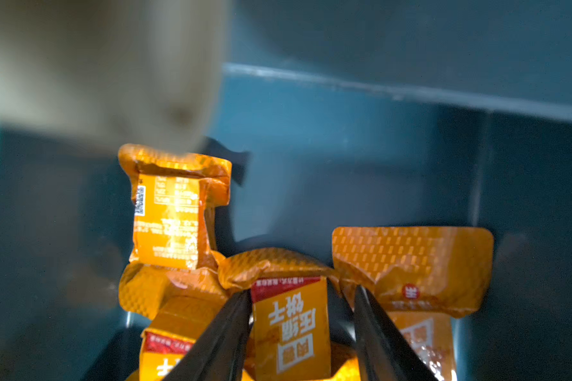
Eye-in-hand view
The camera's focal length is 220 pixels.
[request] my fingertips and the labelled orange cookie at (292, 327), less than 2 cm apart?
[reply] yes
